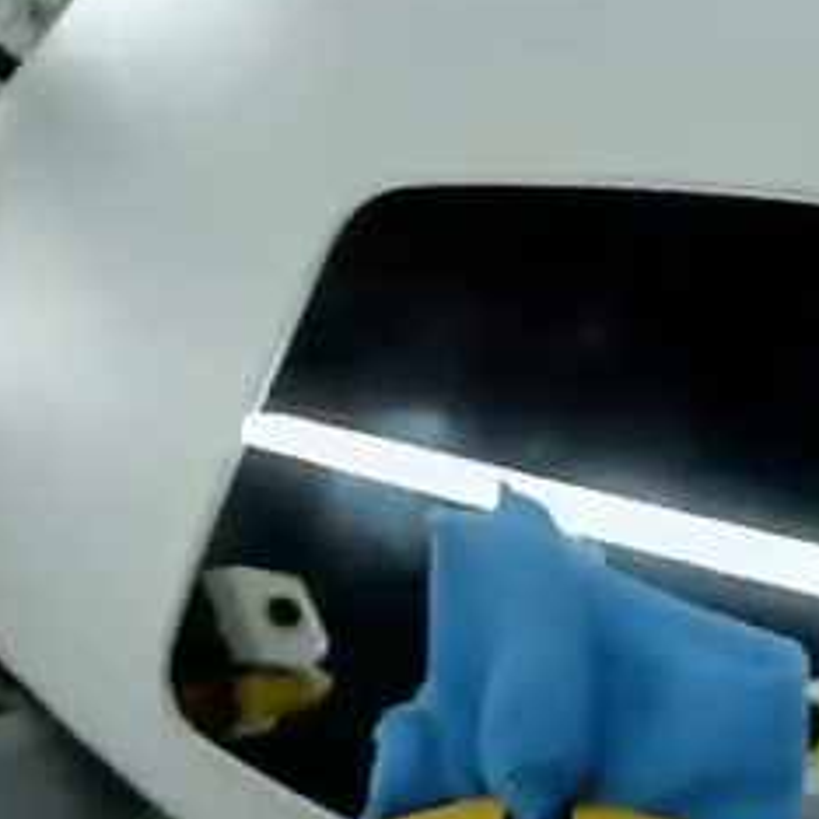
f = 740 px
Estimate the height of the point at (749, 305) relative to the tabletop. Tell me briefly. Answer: Its height is 0 millimeters.
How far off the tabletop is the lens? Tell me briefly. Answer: The camera is at 140 millimeters.
